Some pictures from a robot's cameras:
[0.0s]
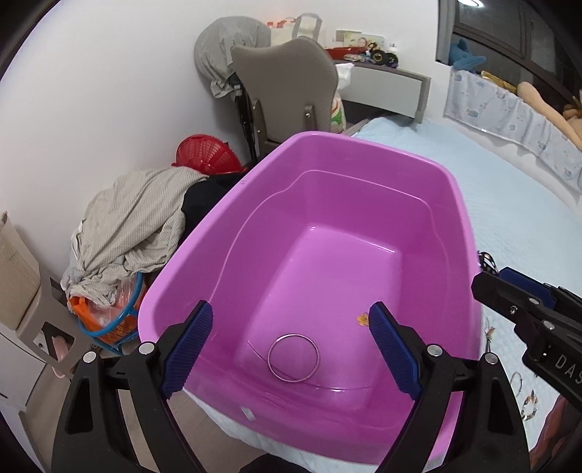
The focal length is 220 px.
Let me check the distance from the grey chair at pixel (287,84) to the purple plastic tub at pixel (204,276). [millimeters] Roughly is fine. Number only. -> 756
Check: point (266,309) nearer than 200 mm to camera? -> Nope
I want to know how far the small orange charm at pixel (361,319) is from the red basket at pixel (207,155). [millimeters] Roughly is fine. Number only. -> 888
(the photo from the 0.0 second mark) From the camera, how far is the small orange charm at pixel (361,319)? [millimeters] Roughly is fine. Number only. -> 310
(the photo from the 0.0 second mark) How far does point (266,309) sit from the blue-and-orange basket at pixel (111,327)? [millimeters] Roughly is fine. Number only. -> 543
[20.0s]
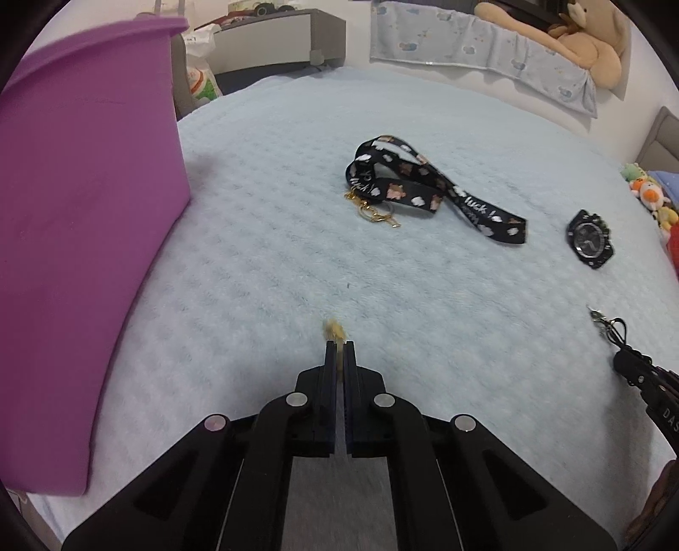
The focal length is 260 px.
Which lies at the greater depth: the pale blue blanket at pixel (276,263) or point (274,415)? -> pale blue blanket at pixel (276,263)
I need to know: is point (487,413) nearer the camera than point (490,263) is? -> Yep
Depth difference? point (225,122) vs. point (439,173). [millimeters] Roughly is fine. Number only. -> 149
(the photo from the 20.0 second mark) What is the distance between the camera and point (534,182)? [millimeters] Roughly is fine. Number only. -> 276
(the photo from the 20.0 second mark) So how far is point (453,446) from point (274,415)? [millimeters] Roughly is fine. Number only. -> 54
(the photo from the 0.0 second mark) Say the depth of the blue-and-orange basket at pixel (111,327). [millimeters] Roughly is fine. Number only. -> 469
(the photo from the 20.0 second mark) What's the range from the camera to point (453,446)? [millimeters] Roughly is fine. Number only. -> 59
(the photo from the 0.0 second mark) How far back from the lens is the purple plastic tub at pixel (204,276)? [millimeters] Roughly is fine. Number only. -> 194
